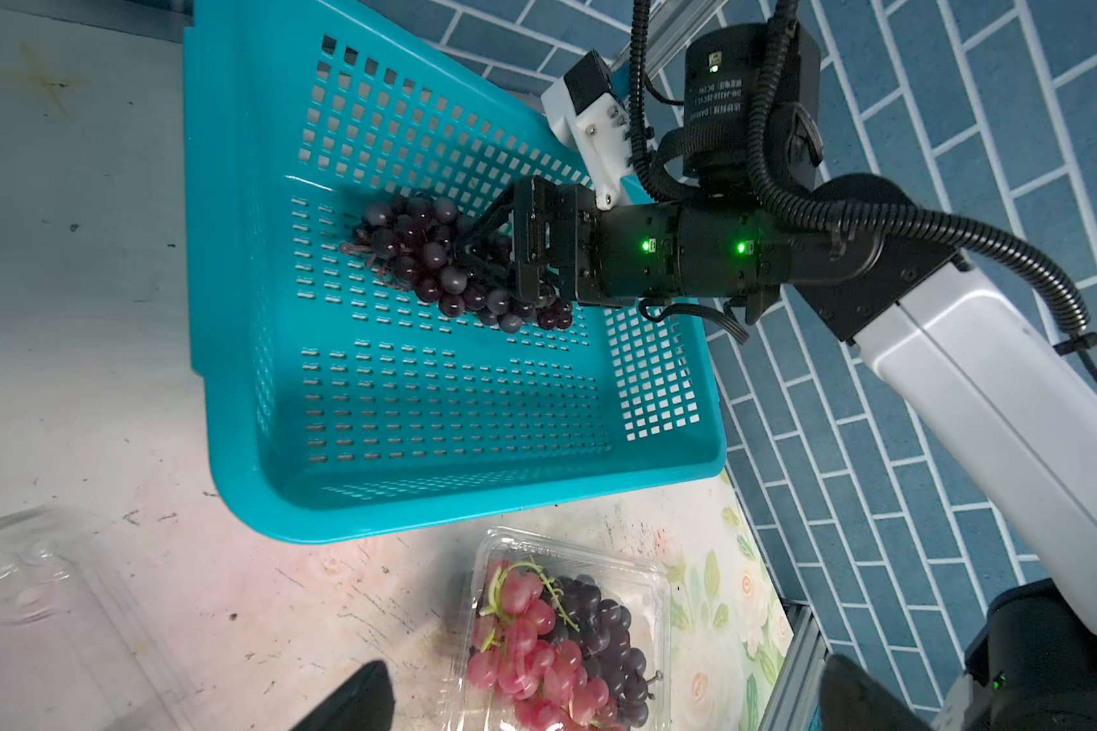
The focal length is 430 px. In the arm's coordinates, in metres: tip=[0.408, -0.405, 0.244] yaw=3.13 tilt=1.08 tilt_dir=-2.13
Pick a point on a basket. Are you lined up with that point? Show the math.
Basket: at (430, 416)
Going straight down, the gripper lands at: (326, 628)
Error right in the image ≈ 0.038 m
Error up in the image ≈ 0.129 m
Image right, in the arm's axes = (cos(yaw), sin(yaw)) = (cos(3.13), sin(3.13)) = (-1.000, 0.012)
Image up, in the arm's axes = (-sin(yaw), cos(yaw)) = (-0.012, -1.000)
Move = error right · image right + error up · image up = 0.038 · (-1.000, 0.012) + 0.129 · (-0.012, -1.000) = (-0.040, -0.129) m
Target = tip + move = (0.408, -0.405) + (-0.040, -0.129) = (0.368, -0.534) m
Length of the move = √((-0.040)² + (-0.129)²) = 0.135 m
Lined up (within 0.02 m)? 0.135 ≥ 0.02, so no
